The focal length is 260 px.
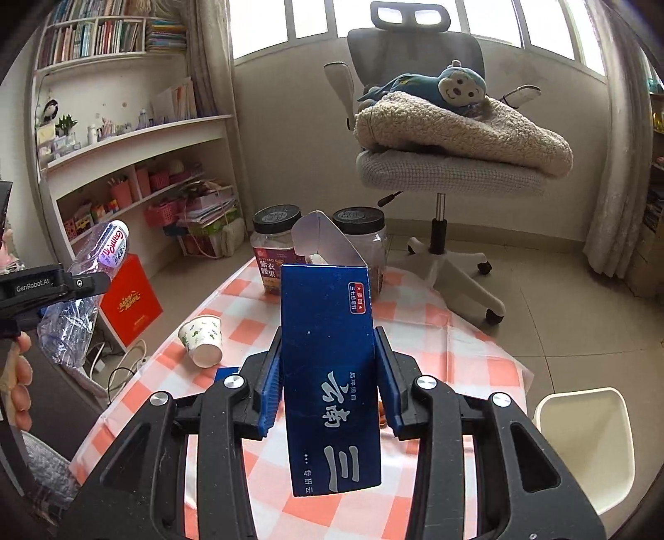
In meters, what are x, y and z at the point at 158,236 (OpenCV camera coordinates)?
(-1.044, -0.207, 1.270)

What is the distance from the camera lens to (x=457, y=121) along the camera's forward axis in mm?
403

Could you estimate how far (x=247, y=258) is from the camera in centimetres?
128.9

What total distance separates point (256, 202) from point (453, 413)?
155.9 centimetres

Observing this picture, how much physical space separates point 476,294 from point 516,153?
465mm

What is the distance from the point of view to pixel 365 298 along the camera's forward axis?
0.369ft

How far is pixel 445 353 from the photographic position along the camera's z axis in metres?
0.356

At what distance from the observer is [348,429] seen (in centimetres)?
9.2

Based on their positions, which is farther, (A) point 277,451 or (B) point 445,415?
(A) point 277,451

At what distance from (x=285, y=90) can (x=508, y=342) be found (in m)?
1.473

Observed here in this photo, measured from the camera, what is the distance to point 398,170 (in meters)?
0.452

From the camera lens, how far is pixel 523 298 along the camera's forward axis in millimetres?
797

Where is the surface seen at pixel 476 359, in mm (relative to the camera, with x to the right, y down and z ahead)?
(224, 136, 335)

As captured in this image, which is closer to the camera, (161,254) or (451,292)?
(451,292)

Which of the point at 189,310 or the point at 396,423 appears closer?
the point at 396,423

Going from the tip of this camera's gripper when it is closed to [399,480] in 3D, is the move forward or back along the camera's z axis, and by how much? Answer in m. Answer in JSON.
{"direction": "forward", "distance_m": 0.080}

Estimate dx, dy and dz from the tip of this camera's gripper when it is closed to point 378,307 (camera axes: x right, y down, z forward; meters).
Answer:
(0.085, 0.030, 0.342)

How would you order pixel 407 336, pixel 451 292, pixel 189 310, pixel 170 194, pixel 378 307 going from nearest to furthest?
pixel 407 336
pixel 378 307
pixel 451 292
pixel 189 310
pixel 170 194

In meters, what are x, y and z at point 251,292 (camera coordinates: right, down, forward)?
(-0.179, 0.047, 0.549)

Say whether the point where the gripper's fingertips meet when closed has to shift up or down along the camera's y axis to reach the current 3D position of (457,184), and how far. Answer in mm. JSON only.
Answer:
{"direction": "up", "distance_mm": 207}

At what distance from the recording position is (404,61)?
704 millimetres

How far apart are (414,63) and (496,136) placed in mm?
607

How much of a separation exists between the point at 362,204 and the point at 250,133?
751 millimetres

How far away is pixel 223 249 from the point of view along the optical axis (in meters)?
1.312

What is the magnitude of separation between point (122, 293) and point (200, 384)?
2.389 ft

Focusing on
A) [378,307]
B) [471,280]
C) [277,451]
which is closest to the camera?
[277,451]

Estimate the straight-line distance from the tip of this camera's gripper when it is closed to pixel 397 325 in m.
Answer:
0.323
